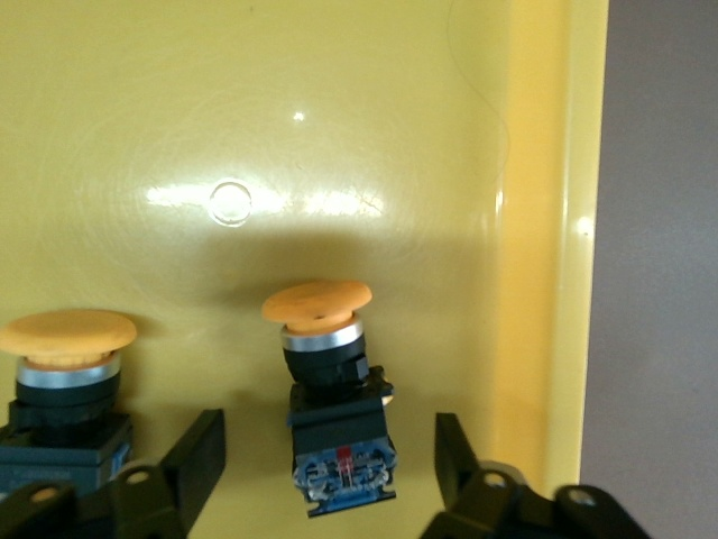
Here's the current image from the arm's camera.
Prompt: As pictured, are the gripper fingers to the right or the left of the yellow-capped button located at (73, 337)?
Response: right

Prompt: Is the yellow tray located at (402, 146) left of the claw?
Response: No

